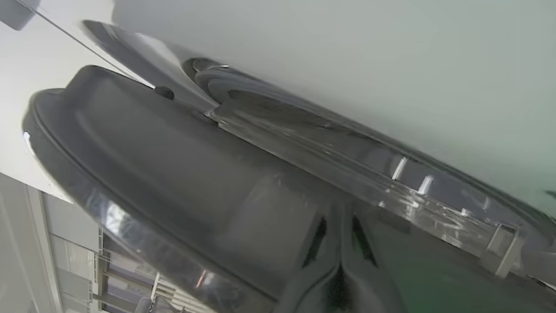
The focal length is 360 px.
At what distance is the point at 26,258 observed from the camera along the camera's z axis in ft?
13.772

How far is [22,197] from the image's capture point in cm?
377.0

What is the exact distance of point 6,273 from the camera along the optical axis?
3.968 m

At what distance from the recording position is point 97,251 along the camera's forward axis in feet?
14.489

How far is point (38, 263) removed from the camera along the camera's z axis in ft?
14.570

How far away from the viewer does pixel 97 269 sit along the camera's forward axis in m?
4.637

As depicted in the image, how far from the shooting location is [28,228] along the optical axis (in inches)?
158.74
